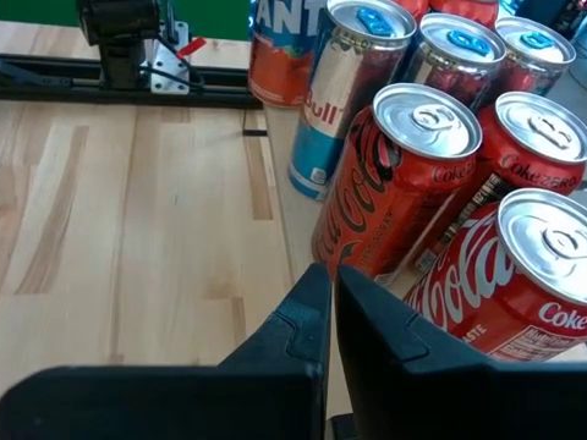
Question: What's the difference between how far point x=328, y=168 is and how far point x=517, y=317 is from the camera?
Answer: 5 inches

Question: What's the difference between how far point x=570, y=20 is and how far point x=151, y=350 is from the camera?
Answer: 97 inches

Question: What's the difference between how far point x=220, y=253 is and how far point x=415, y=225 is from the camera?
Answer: 9 inches

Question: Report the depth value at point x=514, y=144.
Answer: 7 inches

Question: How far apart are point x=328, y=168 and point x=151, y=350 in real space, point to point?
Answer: 9 inches

